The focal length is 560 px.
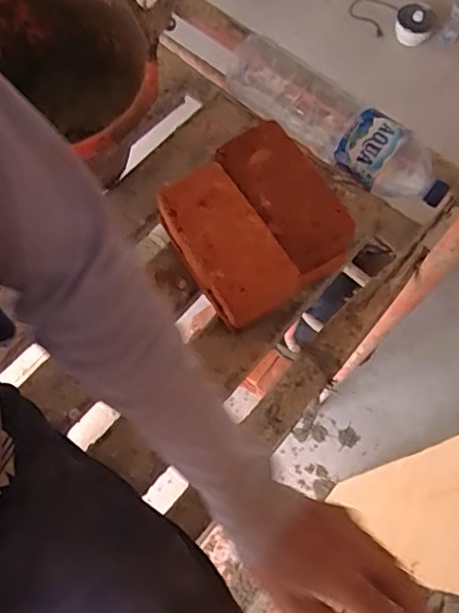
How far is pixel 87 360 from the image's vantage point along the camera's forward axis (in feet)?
1.342

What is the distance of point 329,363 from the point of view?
1.989 ft

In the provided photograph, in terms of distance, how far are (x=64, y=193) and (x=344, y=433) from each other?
196.5 cm

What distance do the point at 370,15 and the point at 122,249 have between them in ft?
8.697

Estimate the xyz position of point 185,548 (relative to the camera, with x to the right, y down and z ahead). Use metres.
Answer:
(-0.039, 0.214, 0.504)

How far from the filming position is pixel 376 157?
0.647m

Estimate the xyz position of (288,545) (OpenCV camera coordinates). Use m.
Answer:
(0.041, 0.165, 0.393)

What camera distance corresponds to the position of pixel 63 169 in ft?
1.115

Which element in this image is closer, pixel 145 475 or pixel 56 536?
pixel 56 536

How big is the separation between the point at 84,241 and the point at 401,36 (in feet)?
8.656

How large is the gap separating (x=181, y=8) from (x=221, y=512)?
0.657 meters

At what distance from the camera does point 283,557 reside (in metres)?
0.395

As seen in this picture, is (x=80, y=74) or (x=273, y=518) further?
(x=80, y=74)

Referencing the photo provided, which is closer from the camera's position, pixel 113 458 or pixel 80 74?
pixel 113 458

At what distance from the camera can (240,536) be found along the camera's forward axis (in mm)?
407

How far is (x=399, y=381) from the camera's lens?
7.335 ft

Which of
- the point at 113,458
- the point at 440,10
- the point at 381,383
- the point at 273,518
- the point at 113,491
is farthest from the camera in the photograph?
the point at 440,10

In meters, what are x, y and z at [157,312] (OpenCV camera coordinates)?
(-0.053, 0.005, 0.415)

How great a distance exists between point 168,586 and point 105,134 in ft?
1.280

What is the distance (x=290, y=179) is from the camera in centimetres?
58.1

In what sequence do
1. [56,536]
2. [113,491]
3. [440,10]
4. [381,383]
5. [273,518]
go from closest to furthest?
[273,518]
[56,536]
[113,491]
[381,383]
[440,10]

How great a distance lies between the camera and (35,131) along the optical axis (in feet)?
1.032

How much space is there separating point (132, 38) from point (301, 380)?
1.271ft
